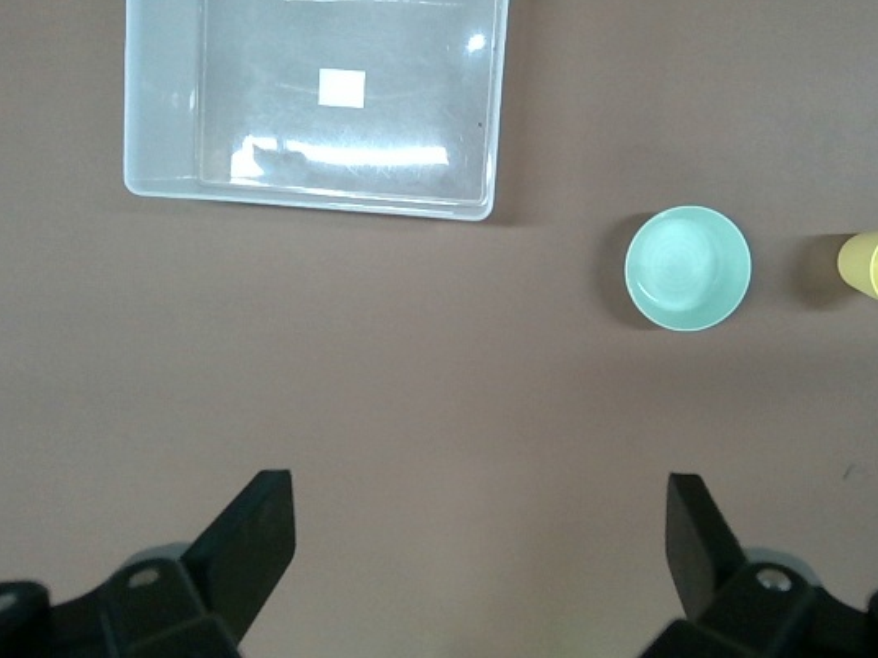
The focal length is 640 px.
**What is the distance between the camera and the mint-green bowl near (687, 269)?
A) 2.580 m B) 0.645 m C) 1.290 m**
B

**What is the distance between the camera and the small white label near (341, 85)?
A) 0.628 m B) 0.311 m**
A

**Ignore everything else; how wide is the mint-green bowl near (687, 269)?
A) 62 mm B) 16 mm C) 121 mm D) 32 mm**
C

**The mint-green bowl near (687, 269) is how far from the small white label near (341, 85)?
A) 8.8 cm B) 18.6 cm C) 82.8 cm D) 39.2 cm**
D

